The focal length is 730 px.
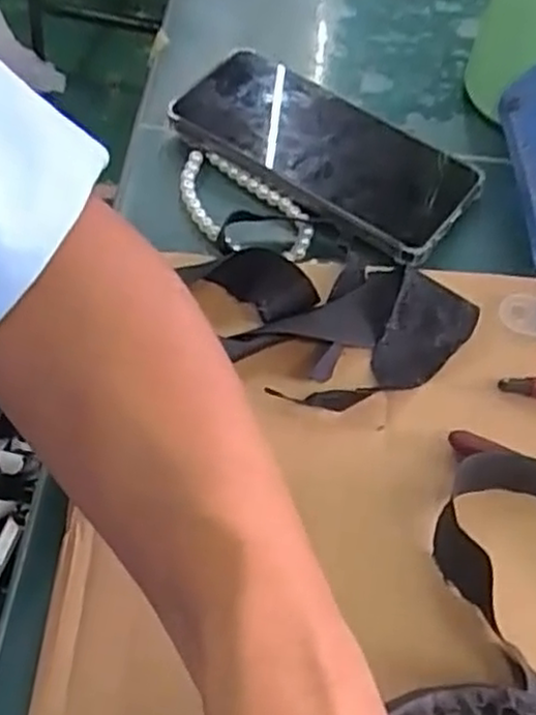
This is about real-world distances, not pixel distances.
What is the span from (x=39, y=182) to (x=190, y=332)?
5.9 centimetres

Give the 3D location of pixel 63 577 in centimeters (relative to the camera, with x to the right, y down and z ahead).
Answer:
(-8.3, 8.9, 28.2)

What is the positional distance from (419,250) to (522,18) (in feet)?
0.516

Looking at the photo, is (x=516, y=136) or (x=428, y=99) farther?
(x=428, y=99)

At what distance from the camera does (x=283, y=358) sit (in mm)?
339

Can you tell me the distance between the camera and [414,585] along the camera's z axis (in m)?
0.284

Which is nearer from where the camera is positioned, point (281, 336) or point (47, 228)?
point (47, 228)

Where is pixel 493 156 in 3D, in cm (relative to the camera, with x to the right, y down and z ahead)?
(13.0, -11.3, 45.6)

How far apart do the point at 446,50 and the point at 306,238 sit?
0.202 meters

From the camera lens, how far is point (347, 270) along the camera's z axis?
1.210 ft

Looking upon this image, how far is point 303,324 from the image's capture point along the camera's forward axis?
0.335 m

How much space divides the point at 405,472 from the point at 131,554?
152mm

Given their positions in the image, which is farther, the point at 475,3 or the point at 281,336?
the point at 475,3

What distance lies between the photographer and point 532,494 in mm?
303

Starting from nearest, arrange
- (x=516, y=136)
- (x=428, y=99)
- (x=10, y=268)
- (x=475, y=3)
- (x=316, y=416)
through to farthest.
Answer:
1. (x=10, y=268)
2. (x=316, y=416)
3. (x=516, y=136)
4. (x=428, y=99)
5. (x=475, y=3)

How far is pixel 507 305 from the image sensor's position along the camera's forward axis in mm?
364

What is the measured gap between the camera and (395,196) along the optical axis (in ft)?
1.321

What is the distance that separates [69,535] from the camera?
28.4cm

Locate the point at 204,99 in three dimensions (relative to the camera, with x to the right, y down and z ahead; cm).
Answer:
(-3.6, -14.0, 43.2)

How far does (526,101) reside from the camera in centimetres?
42.6

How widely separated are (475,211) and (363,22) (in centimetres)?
17.9

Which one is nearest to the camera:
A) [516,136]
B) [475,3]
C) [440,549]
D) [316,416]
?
[440,549]

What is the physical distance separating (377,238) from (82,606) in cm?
23.2
